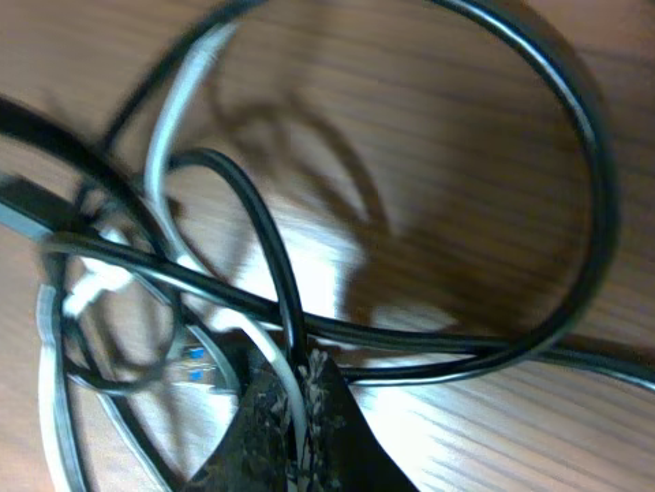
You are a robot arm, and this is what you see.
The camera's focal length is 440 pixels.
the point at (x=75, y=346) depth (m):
0.139
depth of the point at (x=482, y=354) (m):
0.108
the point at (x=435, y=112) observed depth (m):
0.104
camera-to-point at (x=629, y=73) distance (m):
0.094
